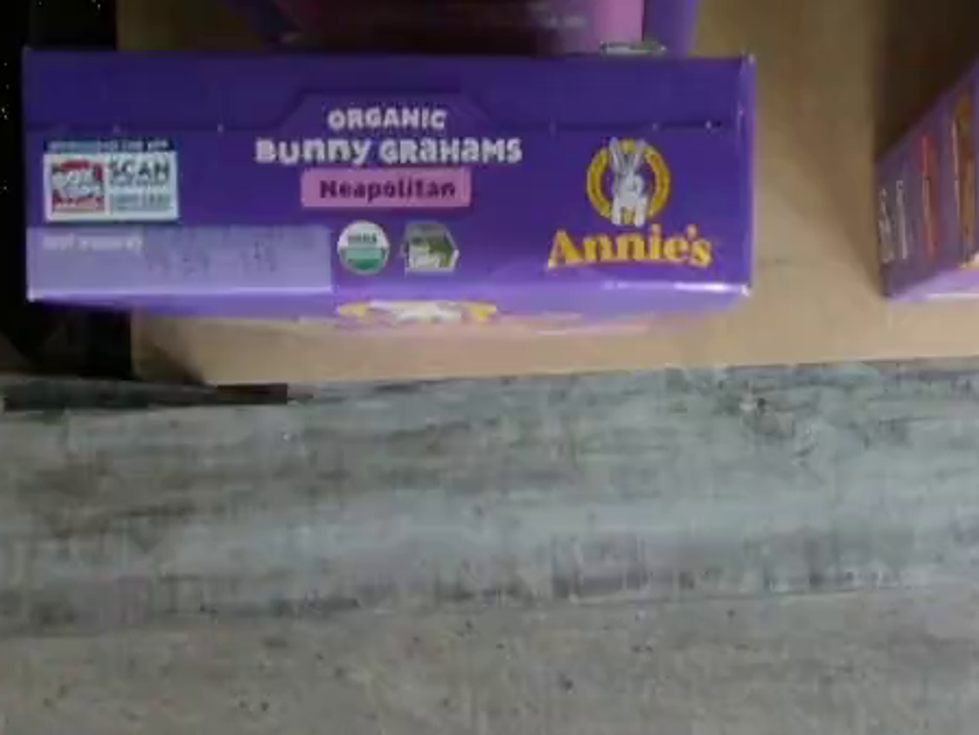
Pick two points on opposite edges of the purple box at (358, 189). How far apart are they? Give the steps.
Real span ≈ 13.4 cm
Endpoints: (30, 186), (752, 194)
Span in the image = sqrt((752 - 30)^2 + (194 - 186)^2) = 722 px
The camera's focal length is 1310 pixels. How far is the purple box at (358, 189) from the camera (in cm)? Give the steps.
Distance = focal length * real span / span in the image = 1310 * 13.4 / 722 = 24.3 cm
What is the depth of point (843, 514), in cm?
51.4
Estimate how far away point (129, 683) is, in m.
0.518
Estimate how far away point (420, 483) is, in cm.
51.9
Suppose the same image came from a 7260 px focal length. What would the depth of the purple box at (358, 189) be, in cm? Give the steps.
Distance = focal length * real span / span in the image = 7260 * 13.4 / 722 = 134.7 cm
